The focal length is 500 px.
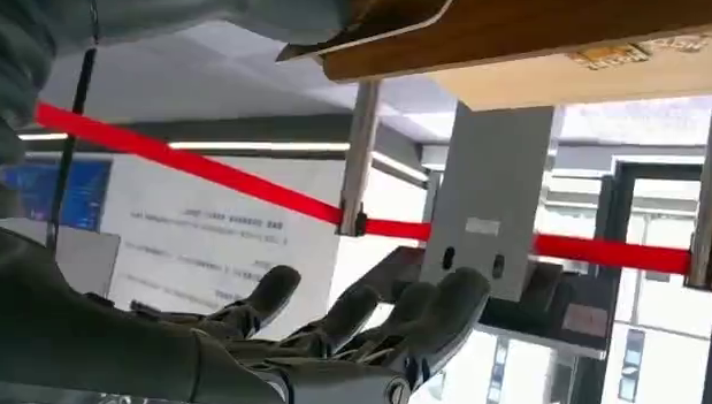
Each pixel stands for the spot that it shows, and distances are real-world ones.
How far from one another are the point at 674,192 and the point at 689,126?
0.779m

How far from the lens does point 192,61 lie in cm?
294.5

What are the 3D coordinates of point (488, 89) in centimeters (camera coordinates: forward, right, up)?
(54.7, 14.3, 12.2)

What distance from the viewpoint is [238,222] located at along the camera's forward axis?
12.810 feet

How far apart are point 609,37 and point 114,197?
547.7 centimetres

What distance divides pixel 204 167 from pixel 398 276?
48.2 cm

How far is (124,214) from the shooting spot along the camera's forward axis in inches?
190.63

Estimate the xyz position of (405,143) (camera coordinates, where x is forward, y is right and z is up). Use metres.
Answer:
(3.812, 0.374, 0.440)

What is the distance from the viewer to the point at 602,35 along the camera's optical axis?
126 mm

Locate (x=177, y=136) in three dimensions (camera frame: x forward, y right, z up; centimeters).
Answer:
(455.9, -162.2, 59.2)

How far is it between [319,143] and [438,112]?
89.8 centimetres

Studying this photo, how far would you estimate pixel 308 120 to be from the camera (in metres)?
3.640

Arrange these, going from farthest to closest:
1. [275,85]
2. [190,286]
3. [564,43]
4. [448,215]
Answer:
[190,286]
[275,85]
[448,215]
[564,43]

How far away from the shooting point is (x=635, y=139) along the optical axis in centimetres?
301.5

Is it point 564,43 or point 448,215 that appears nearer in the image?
point 564,43

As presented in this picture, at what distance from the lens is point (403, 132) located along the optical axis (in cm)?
369.4

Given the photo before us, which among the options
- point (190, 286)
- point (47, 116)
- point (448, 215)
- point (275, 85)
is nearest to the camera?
point (47, 116)

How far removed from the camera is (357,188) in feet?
4.767

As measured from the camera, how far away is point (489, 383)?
3.817m

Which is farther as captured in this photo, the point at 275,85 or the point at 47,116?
the point at 275,85

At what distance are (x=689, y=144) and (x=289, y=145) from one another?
2564mm

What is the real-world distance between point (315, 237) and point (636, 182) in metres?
2.171
